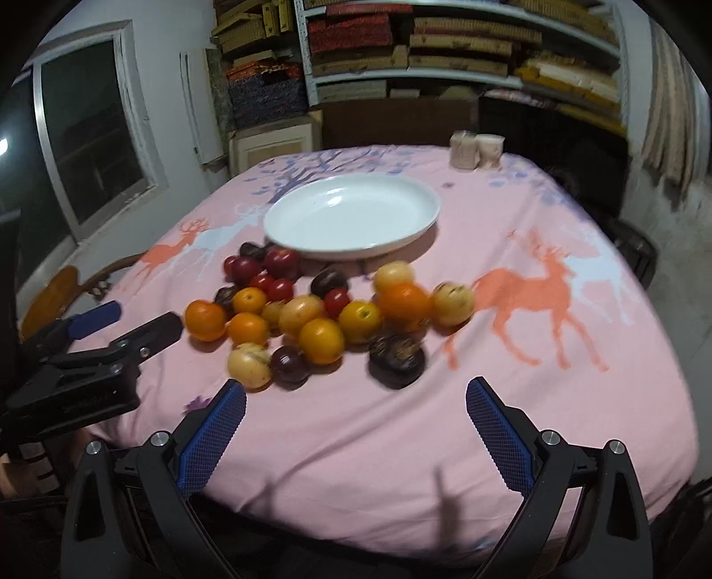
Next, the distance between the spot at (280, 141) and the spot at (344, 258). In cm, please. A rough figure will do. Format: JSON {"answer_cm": 147}
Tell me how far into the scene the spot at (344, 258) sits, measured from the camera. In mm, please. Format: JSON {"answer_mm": 309}
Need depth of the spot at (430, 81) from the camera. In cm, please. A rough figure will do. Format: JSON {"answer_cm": 110}
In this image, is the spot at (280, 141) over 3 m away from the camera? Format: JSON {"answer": false}
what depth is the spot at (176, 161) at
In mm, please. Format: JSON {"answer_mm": 1158}
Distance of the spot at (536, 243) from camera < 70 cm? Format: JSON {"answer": true}
